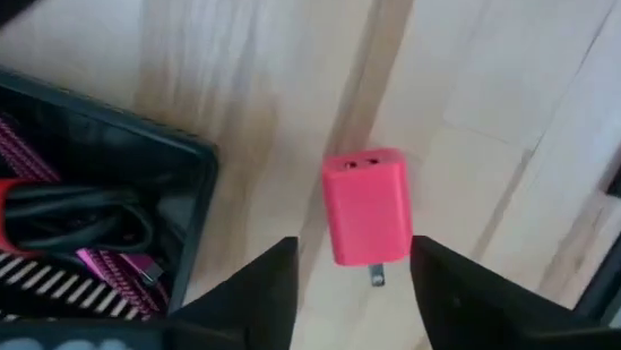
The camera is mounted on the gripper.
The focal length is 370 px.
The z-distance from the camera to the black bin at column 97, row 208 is 0.14 m.
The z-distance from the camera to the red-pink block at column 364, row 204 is 0.13 m.
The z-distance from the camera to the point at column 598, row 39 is 0.14 m.
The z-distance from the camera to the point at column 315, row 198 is 0.17 m.
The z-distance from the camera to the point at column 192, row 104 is 0.17 m.
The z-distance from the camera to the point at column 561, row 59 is 0.15 m.
